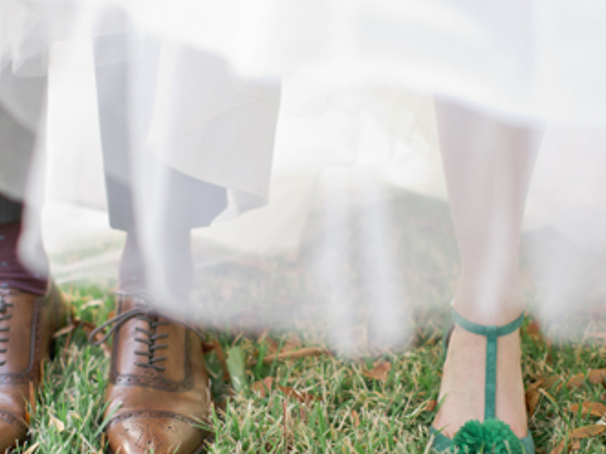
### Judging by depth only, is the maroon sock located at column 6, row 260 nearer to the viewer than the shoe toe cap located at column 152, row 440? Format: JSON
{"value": false}

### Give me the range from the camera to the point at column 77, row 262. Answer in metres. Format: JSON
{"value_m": 1.189}

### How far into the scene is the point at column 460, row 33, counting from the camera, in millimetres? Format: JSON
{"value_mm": 660}

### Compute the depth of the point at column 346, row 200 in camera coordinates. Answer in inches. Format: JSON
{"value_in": 47.1}

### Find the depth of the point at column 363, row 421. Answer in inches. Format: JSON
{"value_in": 35.7}

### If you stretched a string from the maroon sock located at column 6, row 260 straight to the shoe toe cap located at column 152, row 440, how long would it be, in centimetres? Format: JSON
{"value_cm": 29.7}

